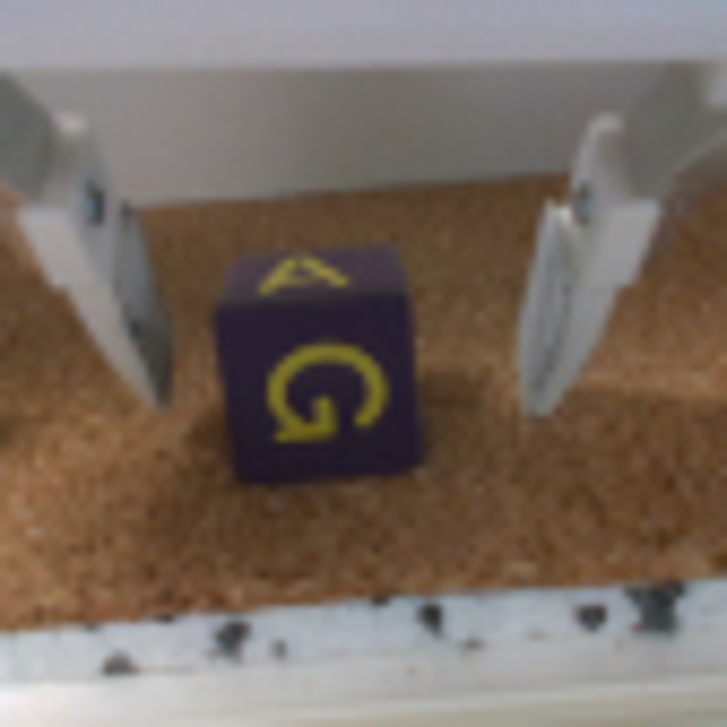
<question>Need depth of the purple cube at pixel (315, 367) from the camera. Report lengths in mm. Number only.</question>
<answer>161</answer>
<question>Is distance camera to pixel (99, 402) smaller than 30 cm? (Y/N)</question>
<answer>Y.</answer>
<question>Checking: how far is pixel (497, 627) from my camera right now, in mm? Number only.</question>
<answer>136</answer>
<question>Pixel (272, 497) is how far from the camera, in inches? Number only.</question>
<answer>6.2</answer>
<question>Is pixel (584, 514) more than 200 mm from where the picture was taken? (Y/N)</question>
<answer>N.</answer>
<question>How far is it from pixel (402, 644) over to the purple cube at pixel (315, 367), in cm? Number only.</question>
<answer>5.1</answer>
